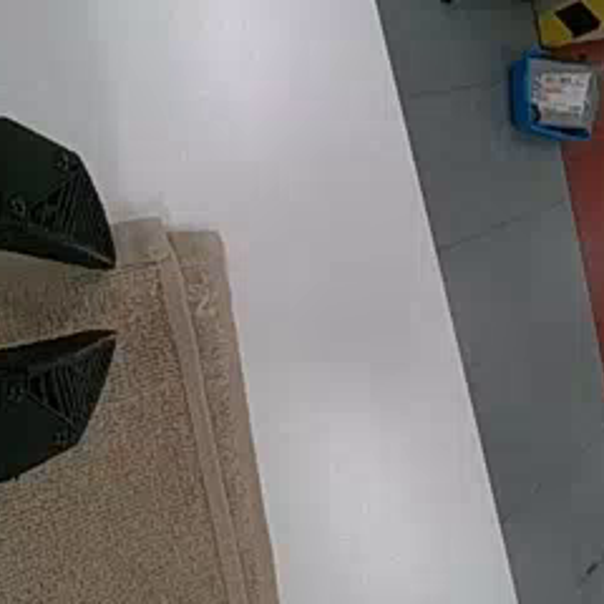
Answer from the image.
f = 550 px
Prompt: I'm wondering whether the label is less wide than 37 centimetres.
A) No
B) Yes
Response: B)

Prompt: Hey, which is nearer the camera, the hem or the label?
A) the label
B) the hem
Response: B)

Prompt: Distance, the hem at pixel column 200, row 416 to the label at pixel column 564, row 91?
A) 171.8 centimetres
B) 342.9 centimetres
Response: A)

